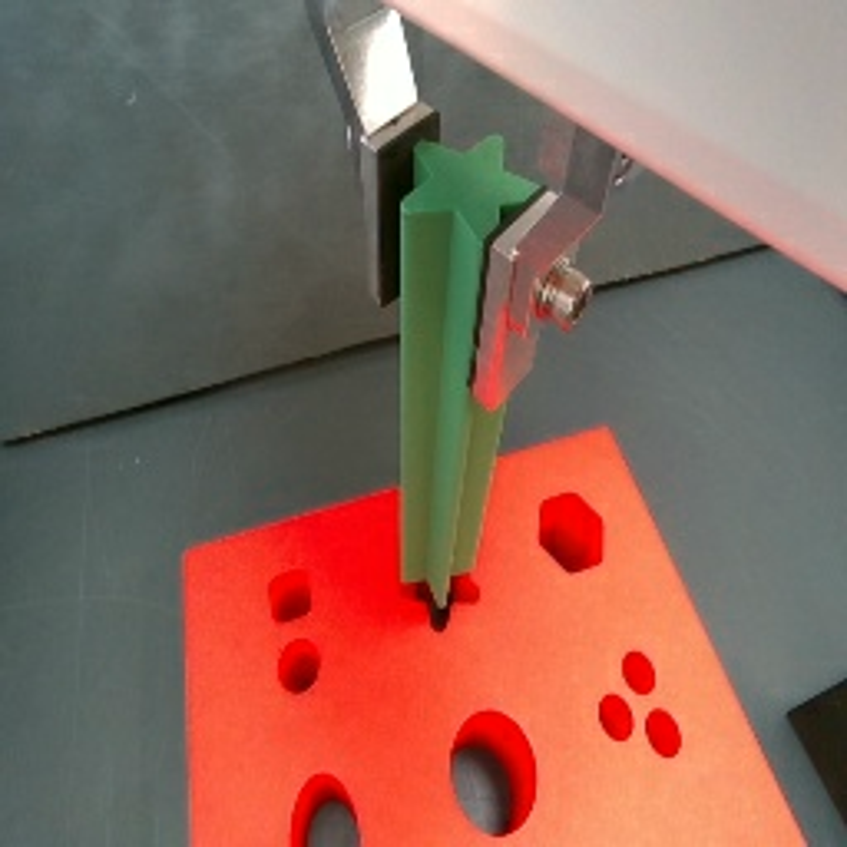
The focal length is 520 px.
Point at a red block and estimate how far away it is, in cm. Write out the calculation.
Location: (583, 660)
Edges: (186, 638), (706, 638)
Size in pixels = 706 - 186 = 520 px
Physical size ~ 23.5 cm
Depth = focal length * physical size / size in pixels = 520 * 23.5 / 520 = 23.5 cm
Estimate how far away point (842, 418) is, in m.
0.371
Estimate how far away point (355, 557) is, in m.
0.249
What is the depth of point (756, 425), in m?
0.364
